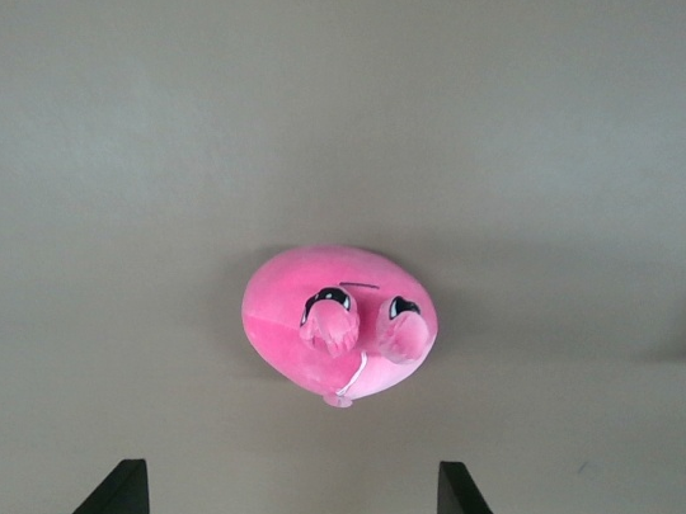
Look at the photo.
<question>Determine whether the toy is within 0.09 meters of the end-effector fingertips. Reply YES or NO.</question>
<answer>NO</answer>
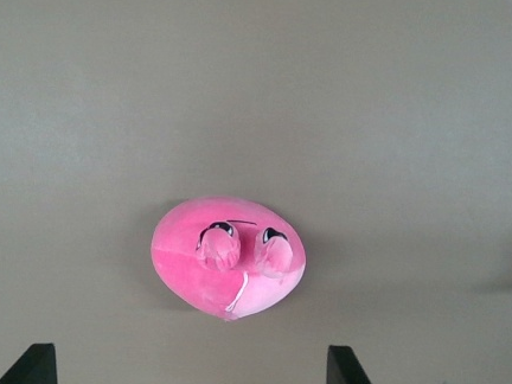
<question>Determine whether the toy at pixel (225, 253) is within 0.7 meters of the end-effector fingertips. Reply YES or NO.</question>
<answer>YES</answer>
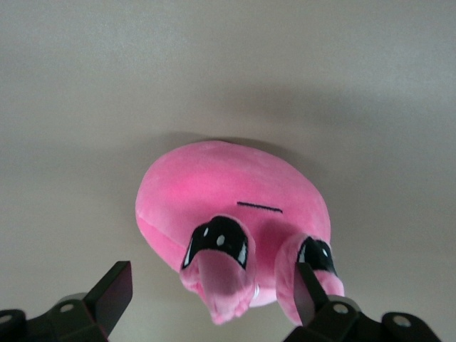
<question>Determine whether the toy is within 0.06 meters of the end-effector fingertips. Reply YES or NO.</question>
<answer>YES</answer>
